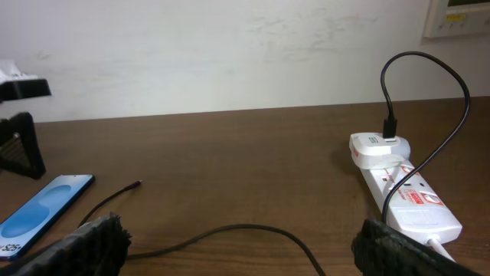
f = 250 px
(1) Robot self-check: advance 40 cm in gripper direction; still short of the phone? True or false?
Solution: false
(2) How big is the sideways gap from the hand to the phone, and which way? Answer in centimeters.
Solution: left: 30 cm
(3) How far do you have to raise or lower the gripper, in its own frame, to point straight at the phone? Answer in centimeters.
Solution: down: 18 cm
